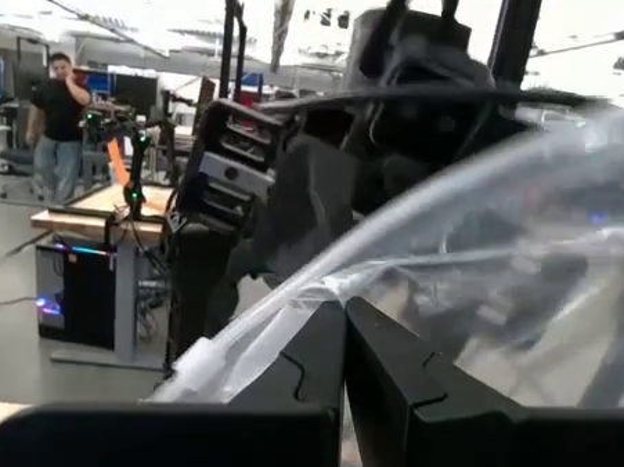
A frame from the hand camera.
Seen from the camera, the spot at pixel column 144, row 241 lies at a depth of 2.004 meters.
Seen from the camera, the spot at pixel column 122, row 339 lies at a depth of 2.203 meters.
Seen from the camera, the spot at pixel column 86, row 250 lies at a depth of 2.135 meters.
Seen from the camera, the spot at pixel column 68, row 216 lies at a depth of 2.016 meters.
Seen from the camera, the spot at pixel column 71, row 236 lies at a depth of 2.142 meters.
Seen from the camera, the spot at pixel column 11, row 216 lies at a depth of 4.184 meters.
